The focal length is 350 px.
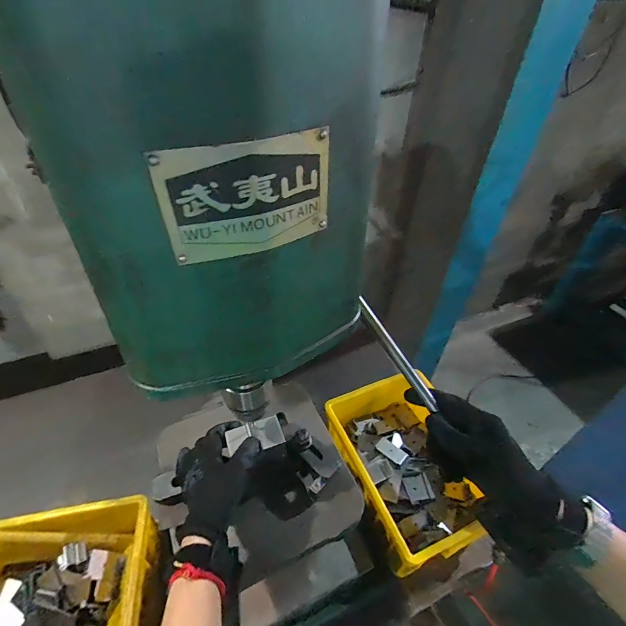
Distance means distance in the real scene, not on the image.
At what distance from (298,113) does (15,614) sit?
76.8 centimetres

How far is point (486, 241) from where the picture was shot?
1144mm

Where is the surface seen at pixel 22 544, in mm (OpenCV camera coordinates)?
(-431, 344, 520)

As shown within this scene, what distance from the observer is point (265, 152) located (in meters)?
0.15

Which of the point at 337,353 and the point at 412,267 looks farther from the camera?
the point at 412,267

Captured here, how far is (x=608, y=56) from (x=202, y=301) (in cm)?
166.5

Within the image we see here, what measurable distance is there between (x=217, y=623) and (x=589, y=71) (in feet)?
6.06

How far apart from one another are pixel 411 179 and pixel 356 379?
691mm

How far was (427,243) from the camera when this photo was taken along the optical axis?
128.6 centimetres

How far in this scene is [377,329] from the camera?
379 mm

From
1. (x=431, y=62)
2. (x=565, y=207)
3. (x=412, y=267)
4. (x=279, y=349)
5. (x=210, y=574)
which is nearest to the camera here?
(x=279, y=349)

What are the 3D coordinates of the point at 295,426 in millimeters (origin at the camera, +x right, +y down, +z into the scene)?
(-27, 171, 527)

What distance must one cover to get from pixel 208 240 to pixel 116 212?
1.63 inches

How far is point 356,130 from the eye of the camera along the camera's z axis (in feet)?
0.56

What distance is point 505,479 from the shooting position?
311 mm

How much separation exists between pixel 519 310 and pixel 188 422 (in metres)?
2.45

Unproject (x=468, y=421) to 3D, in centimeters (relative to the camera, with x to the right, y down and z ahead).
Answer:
(14.7, 10.2, 33.2)

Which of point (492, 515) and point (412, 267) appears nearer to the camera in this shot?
point (492, 515)

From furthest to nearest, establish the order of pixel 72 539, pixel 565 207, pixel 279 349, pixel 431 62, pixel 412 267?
1. pixel 565 207
2. pixel 412 267
3. pixel 431 62
4. pixel 72 539
5. pixel 279 349

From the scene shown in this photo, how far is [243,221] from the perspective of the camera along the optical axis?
162 millimetres

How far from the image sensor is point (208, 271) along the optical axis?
7.02 inches

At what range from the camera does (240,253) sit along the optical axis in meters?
0.17
